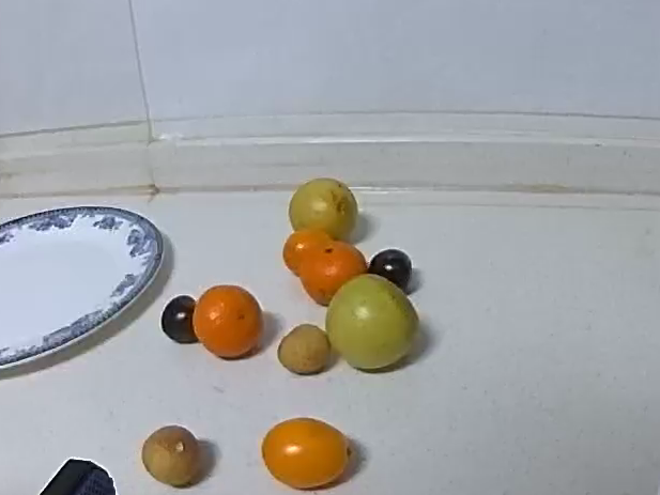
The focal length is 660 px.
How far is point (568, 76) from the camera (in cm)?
49.6
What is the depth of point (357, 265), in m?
0.394
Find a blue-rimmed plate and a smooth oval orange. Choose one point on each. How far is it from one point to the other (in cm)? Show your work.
Blue-rimmed plate: at (24, 288), depth ≈ 43.2 cm
Smooth oval orange: at (303, 451), depth ≈ 27.1 cm
Offset in the image plane ≈ 23.9 cm
Depth offset = 43.2 − 27.1 = 16.1 cm
Distance = √(offset in the image plane² + depth offset²) = √(23.9² + 16.1²) = 28.8 cm
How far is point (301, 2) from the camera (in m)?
0.488
